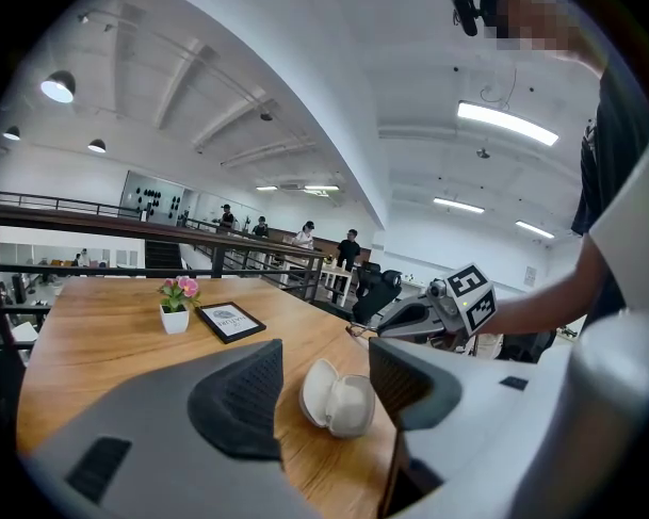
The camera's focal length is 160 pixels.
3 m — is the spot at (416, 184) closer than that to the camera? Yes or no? no
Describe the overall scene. A gripper's jaws reach over a wooden table in a large, bright indoor space with white walls and ceiling. A few small objects sit on the table, and a person's arm and another gripper device are on the right. Behind a dark railing, several people stand in the background.
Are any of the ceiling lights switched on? Yes, several are lit.
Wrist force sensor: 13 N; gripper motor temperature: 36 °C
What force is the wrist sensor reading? 13 N
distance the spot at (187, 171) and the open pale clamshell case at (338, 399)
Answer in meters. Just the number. 6.5
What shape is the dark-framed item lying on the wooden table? Flat and rectangular.
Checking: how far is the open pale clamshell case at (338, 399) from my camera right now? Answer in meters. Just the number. 0.3
